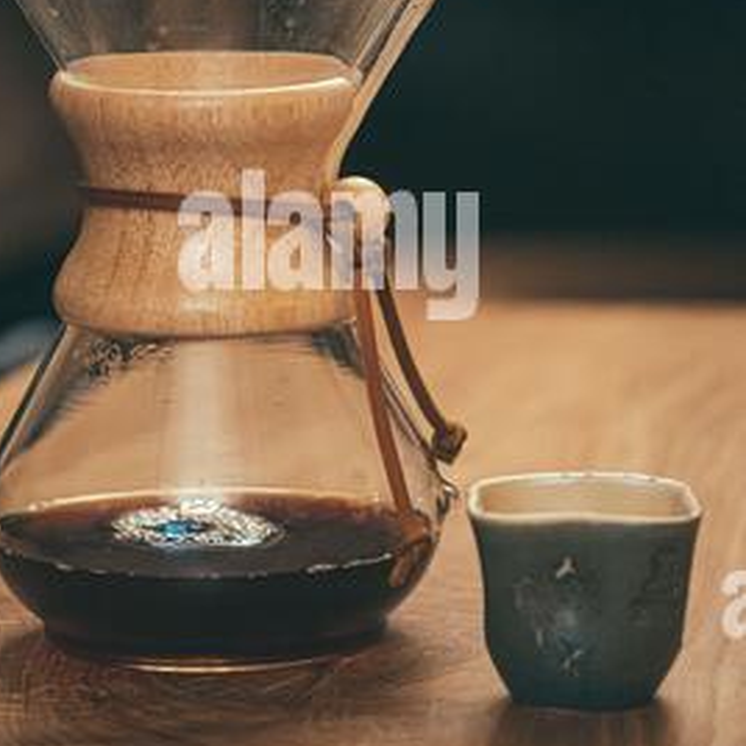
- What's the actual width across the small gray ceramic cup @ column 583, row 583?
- 2.5 in
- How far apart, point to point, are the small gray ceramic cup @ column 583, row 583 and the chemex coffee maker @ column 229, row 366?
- 4.5 in
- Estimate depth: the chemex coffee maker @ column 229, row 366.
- 44.8 in
